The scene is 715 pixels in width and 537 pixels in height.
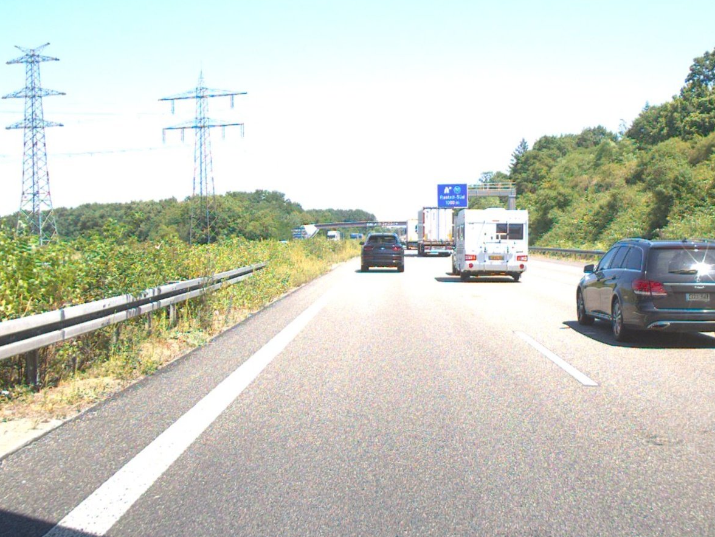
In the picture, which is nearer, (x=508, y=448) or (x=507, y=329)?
(x=508, y=448)

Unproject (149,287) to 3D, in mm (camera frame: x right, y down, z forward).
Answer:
(-2711, 231, 13001)

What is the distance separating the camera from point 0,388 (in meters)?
9.85

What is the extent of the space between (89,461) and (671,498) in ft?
12.7

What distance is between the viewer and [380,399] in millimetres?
9398

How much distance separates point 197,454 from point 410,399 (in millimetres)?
2762

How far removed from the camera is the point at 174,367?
11835 mm

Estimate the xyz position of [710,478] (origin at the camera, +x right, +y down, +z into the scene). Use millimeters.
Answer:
(2273, 1292, 6251)

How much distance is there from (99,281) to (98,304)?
1.11 meters

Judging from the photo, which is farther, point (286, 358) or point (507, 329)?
point (507, 329)

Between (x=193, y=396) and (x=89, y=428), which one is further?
(x=193, y=396)

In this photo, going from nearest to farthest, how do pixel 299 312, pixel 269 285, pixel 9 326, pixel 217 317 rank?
pixel 9 326 < pixel 217 317 < pixel 299 312 < pixel 269 285

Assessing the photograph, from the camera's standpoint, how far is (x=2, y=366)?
10.0 m

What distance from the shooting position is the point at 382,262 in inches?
1698

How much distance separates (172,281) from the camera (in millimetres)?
17433

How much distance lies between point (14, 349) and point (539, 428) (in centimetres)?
451

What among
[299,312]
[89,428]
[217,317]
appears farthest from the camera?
[299,312]

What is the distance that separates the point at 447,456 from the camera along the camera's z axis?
23.0 feet

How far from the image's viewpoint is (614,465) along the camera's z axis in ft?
21.8

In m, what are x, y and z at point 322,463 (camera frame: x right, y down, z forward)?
(-0.23, 1.27, 6.76)

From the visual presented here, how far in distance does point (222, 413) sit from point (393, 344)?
18.3 ft

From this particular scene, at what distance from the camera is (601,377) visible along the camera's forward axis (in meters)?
10.8

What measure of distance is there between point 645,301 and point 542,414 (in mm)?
5333
